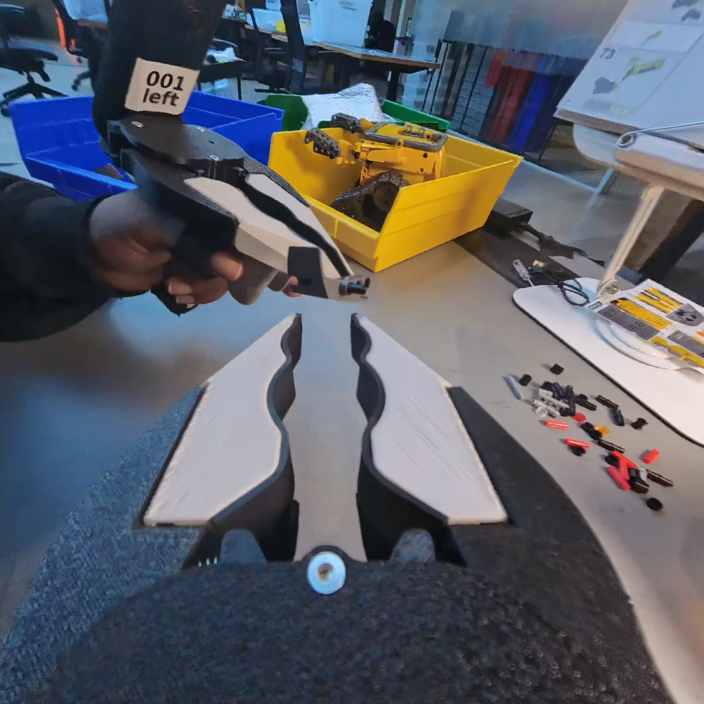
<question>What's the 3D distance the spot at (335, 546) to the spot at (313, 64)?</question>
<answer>My estimate is 170 in.</answer>
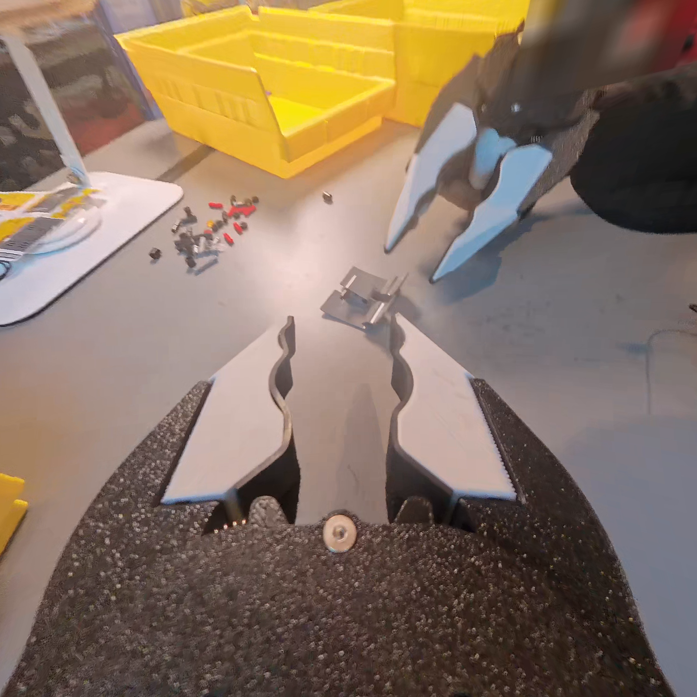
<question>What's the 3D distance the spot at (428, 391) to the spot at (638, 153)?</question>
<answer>My estimate is 14 in.</answer>
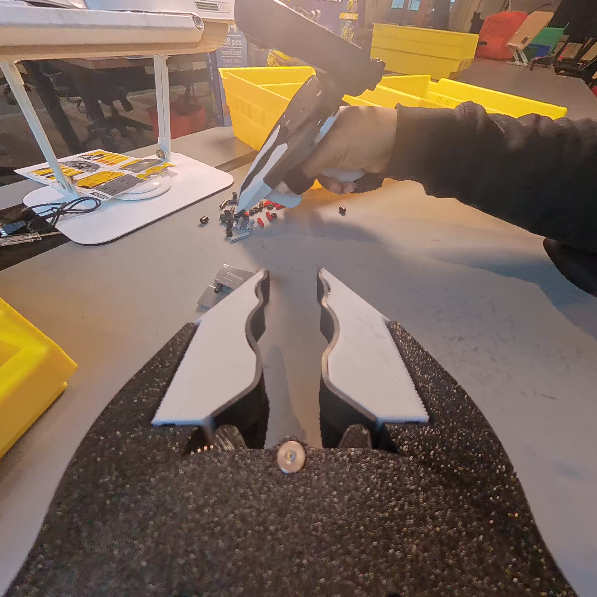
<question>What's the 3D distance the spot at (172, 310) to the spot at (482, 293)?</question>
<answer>My estimate is 12 in.</answer>
